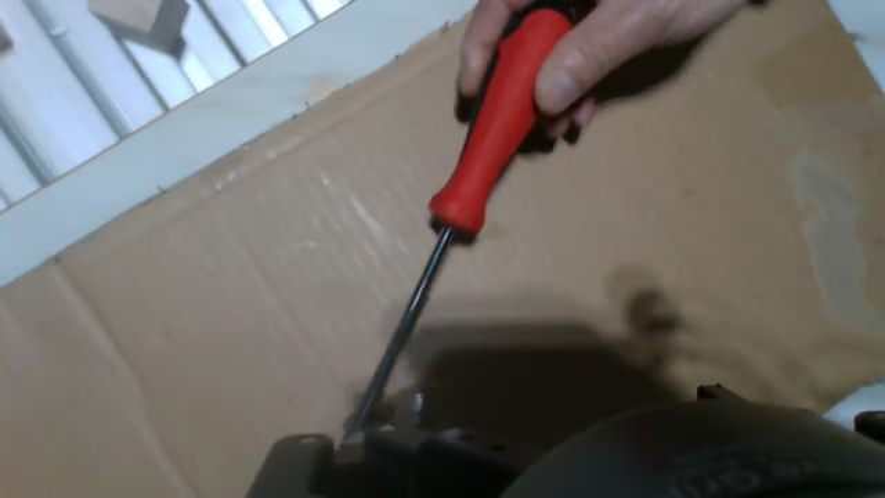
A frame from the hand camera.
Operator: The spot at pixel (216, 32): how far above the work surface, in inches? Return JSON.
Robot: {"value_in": 0}
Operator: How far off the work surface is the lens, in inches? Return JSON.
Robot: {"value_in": 13}
